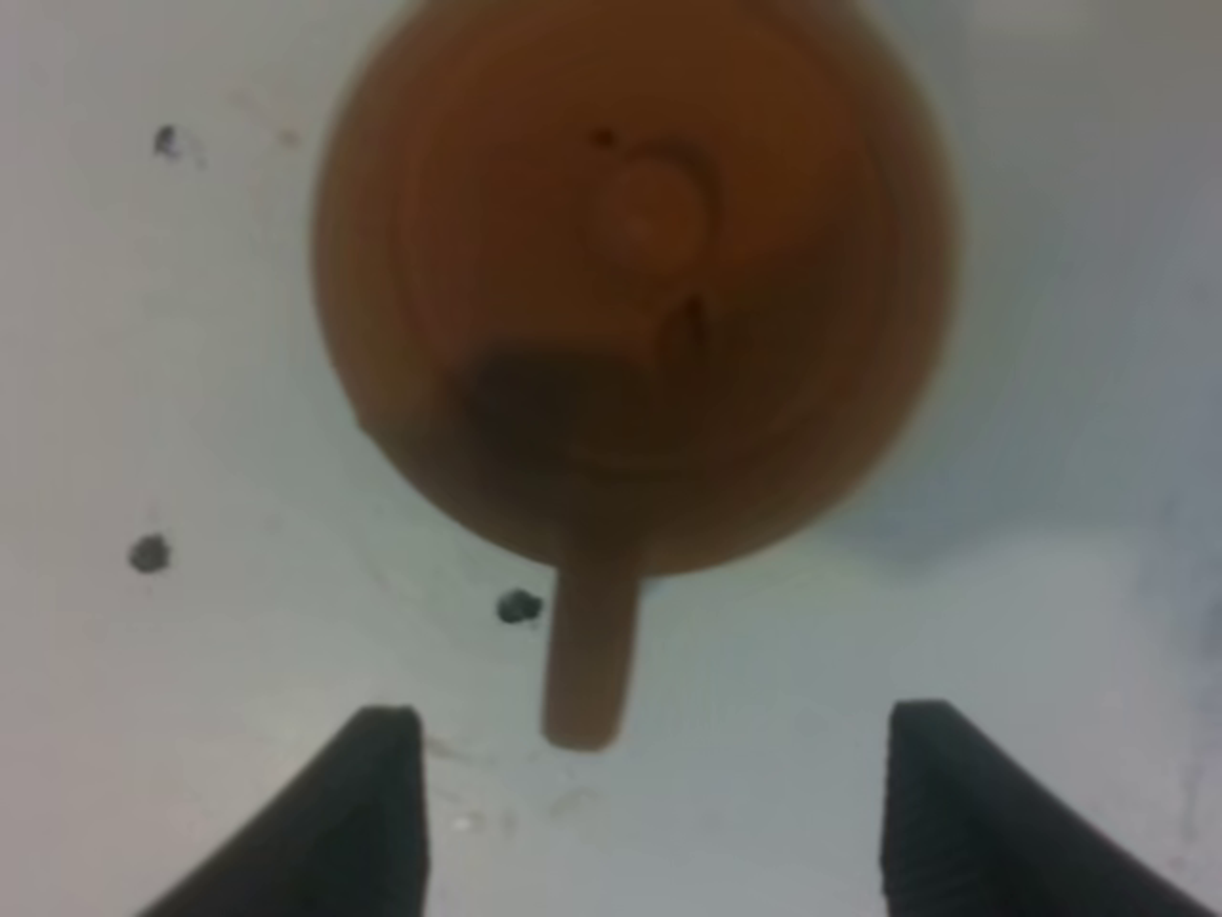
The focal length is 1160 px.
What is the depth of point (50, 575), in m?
0.20
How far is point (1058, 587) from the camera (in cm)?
21.1
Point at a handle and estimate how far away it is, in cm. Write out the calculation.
Position in the image: (587, 658)
Endpoints: (548, 646), (633, 656)
Size in the image = sqrt((633 - 548)^2 + (656 - 646)^2) = 86 px
Physical size ≈ 1.5 cm
Distance from the camera = focal length * physical size / size in the image = 1160 * 1.5 / 86 = 20.2 cm
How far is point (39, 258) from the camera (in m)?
0.20
